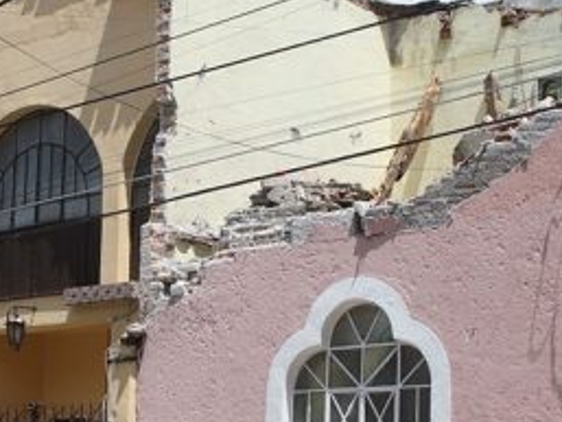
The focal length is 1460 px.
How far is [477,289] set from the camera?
483 inches

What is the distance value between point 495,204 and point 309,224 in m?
2.07

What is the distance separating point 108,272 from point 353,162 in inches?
140

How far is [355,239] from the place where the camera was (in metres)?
13.2

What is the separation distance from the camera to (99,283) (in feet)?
55.6

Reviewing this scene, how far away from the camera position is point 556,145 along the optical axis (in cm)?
1194

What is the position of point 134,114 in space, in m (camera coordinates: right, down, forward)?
(-1.71, -1.12, 17.07)

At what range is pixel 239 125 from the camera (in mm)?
16706

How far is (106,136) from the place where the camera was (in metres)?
17.3

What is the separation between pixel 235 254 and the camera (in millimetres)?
14229

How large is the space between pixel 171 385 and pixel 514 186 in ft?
13.9

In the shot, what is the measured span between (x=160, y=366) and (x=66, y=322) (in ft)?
8.75

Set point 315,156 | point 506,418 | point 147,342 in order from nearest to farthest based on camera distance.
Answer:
point 506,418, point 147,342, point 315,156

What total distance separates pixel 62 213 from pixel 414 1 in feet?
22.2

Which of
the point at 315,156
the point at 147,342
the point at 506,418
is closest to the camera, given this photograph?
the point at 506,418

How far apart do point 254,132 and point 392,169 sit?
238cm

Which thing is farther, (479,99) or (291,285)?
(479,99)

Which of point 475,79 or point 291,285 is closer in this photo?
point 291,285

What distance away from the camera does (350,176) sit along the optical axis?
60.5 ft

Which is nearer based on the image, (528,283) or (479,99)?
(528,283)

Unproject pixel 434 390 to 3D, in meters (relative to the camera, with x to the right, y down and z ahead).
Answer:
(1.28, 1.51, 12.33)

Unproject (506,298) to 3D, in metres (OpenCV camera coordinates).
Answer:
(1.83, 0.72, 12.05)

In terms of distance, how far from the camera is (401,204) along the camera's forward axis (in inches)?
511
